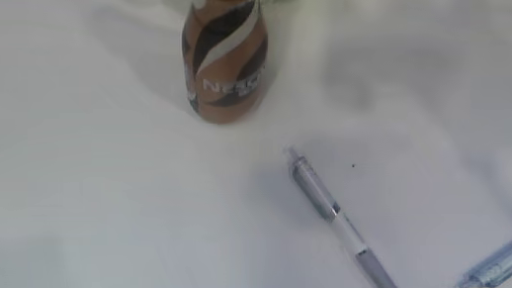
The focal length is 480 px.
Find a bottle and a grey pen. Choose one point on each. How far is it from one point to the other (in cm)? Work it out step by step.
Bottle: pixel (224, 34), depth ≈ 28.0 cm
Grey pen: pixel (301, 170), depth ≈ 36.3 cm
Difference in the image plane ≈ 9.2 cm
Depth difference = 36.3 − 28.0 = 8.3 cm
Total distance = √(difference in the image plane² + depth difference²) = √(9.2² + 8.3²) = 12.4 cm
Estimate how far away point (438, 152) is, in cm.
37.6
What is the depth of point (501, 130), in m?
0.381
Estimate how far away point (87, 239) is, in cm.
35.8
